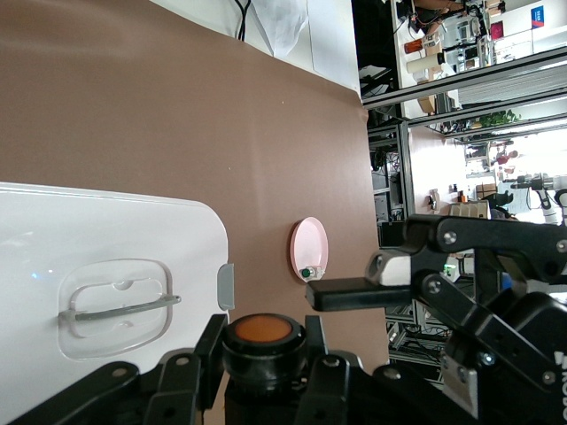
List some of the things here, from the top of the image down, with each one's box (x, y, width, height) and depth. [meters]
- white paper sheet: [252, 0, 56, 58]; 0.902 m
- white paper sheet: [307, 0, 53, 93]; 1.189 m
- pink plate: [290, 217, 39, 65]; 0.953 m

